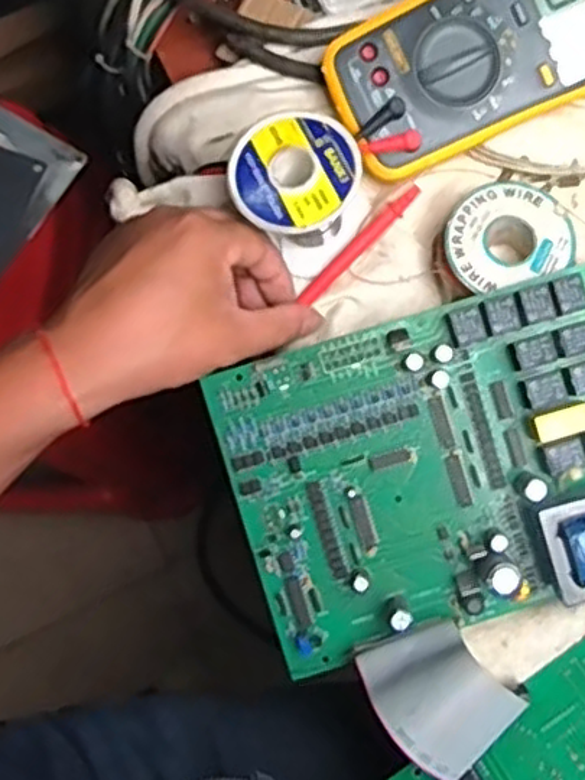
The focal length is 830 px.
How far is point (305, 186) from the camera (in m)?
0.413
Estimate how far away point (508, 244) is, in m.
0.440
